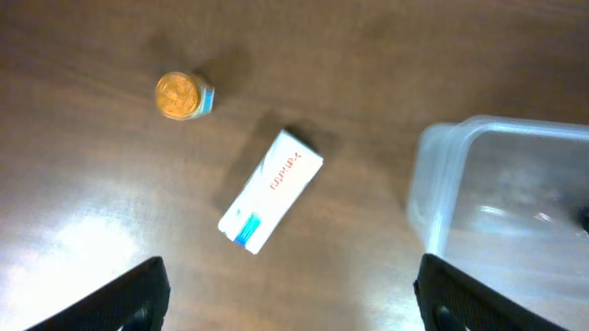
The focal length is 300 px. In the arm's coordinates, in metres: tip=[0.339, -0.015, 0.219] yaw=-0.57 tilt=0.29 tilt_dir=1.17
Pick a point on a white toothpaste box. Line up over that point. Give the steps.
White toothpaste box: at (291, 164)
Going straight down, the gripper lands at: (304, 166)
Gap right in the image ≈ -0.012 m
Gap up in the image ≈ 0.003 m
Image right, in the arm's axes = (cos(yaw), sin(yaw)) = (cos(-0.57), sin(-0.57)) = (0.842, -0.540)
Image up, in the arm's axes = (-sin(yaw), cos(yaw)) = (0.540, 0.842)
Move = gap right · image right + gap up · image up = -0.012 · (0.842, -0.540) + 0.003 · (0.540, 0.842) = (-0.008, 0.009) m
New position = tip + move = (0.339, -0.015) + (-0.008, 0.009) = (0.331, -0.006) m
Distance to move = √((-0.008)² + 0.009²) = 0.012 m
Lined up before moving (within 0.02 m)? 0.012 < 0.02, so yes
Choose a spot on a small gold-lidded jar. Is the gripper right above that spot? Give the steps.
Small gold-lidded jar: at (185, 93)
Going straight down, the gripper lands at: (304, 166)
Gap right in the image ≈ -0.105 m
Gap up in the image ≈ 0.068 m
Image right, in the arm's axes = (cos(yaw), sin(yaw)) = (cos(-0.57), sin(-0.57)) = (0.842, -0.540)
Image up, in the arm's axes = (-sin(yaw), cos(yaw)) = (0.540, 0.842)
Move = gap right · image right + gap up · image up = -0.105 · (0.842, -0.540) + 0.068 · (0.540, 0.842) = (-0.052, 0.114) m
New position = tip + move = (0.339, -0.015) + (-0.052, 0.114) = (0.287, 0.099) m
Distance to move = √((-0.052)² + 0.114²) = 0.125 m
Lined up (within 0.02 m)? 0.125 ≥ 0.02, so no
